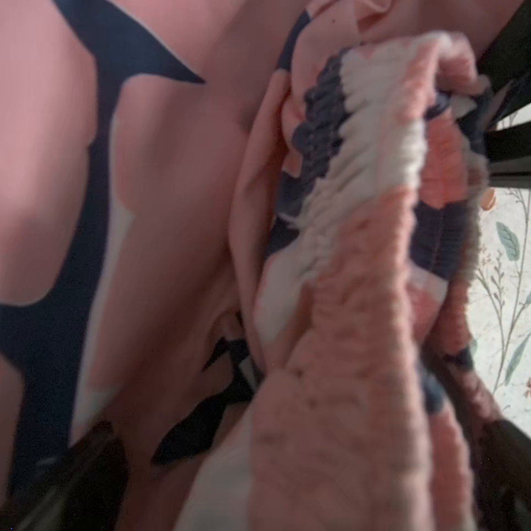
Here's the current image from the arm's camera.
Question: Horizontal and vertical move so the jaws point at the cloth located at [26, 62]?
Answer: Left 65 mm, then up 81 mm

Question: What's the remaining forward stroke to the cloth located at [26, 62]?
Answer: ~33 mm

